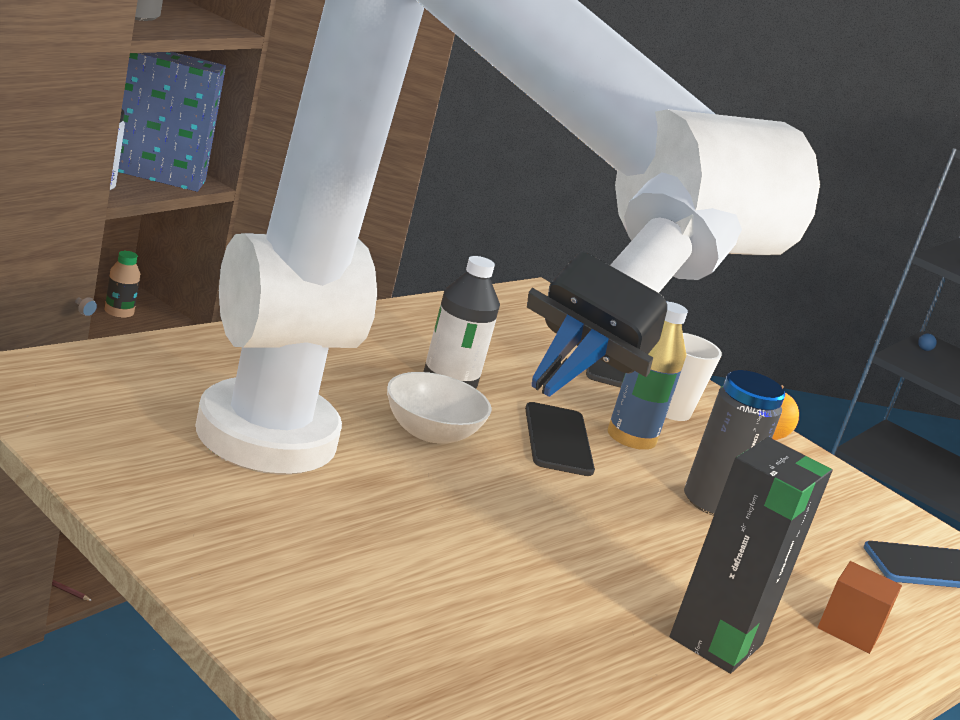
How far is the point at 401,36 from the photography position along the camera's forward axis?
4.035ft

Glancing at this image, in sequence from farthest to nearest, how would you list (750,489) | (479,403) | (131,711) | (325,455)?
(131,711), (479,403), (325,455), (750,489)

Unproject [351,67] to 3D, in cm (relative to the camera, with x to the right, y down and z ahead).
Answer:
(-11.0, -25.0, 123.3)

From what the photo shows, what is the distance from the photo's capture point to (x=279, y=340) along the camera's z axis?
1.355m

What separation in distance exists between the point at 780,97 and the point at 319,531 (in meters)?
2.817

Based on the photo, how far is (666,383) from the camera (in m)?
1.612

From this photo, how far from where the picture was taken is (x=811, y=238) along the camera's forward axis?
4.035 m

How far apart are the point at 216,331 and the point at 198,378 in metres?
0.124

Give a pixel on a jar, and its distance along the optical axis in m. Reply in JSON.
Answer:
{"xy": [732, 433], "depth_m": 1.501}

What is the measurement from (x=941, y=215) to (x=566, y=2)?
314.9cm

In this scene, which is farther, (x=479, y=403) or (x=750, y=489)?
(x=479, y=403)

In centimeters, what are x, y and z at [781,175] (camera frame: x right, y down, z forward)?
(23.2, -14.2, 111.0)

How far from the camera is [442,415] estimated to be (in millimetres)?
1586

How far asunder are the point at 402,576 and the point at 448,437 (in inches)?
9.63

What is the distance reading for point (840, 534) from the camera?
5.181 feet

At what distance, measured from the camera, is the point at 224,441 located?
1390 millimetres

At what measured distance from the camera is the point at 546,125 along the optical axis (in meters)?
3.802

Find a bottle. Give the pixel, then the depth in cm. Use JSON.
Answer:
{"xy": [465, 324], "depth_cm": 162.5}

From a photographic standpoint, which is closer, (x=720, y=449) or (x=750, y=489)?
(x=750, y=489)
